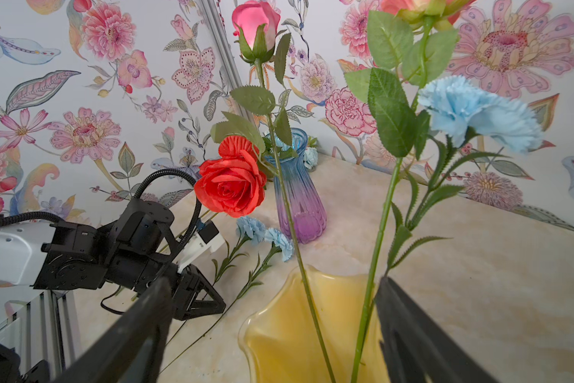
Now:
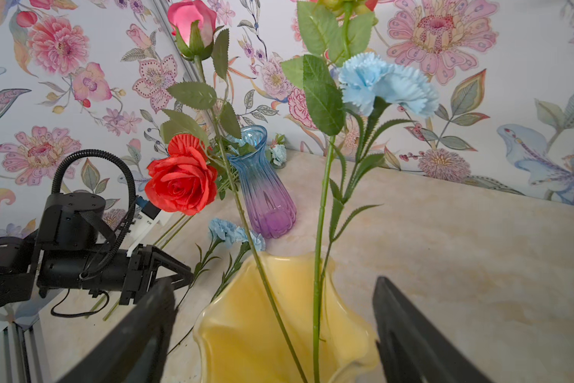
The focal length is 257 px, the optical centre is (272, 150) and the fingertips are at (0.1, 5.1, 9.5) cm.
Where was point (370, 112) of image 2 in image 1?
[461, 143]
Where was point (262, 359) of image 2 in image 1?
[298, 373]
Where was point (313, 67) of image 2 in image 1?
[383, 82]
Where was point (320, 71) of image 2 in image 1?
[392, 88]
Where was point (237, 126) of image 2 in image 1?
[288, 133]
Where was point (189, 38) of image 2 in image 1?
[253, 41]
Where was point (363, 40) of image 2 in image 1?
[442, 59]
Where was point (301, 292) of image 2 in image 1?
[348, 314]
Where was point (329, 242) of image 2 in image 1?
[386, 269]
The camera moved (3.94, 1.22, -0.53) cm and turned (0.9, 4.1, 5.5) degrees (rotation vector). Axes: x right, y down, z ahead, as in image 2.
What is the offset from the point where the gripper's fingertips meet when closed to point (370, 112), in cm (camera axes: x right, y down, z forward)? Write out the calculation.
In image 1: (461, 143)
Lens distortion: small
With the camera's turn undone = (461, 143) rotated by (-0.9, -4.1, -5.5) degrees = (433, 131)
Shift in x = 433 - 370 = 63 px
Pixels from centre = 433 - 272 = 161 px
Depth = (focal length * move right - pixels from centre * move ahead) / shift = (257 * 3.94 - 161 * (-0.53)) / 63 = (1012.58 - (-85.33)) / 63 = 1097.91 / 63 = 17.4 cm
Right of the camera ~ 6.7 cm
Down from the camera ~ -2.4 cm
From the fingertips = (right, down, depth) - fingertips = (6.7, -2.4, 17.4) - (0.1, 5.1, 9.5) = (6.6, -7.5, 7.9) cm
Between the fingers? no
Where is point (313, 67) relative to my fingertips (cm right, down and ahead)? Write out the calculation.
In image 1: (383, 82)
Lens distortion: small
With the camera's turn undone = (383, 82) rotated by (-0.9, -4.1, -5.5) degrees = (355, 79)
Shift in x = 355 - 313 = 42 px
Pixels from centre = 355 - 272 = 83 px
Depth = (focal length * move right - pixels from centre * move ahead) / shift = (257 * 3.94 - 83 * (-0.53)) / 42 = (1012.58 - (-43.99)) / 42 = 1056.57 / 42 = 25.2 cm
Right of the camera ~ 3.9 cm
Down from the camera ~ -7.5 cm
From the fingertips = (right, down, depth) - fingertips = (3.9, -7.5, 25.2) - (0.1, 5.1, 9.5) = (3.8, -12.6, 15.7) cm
Between the fingers? no
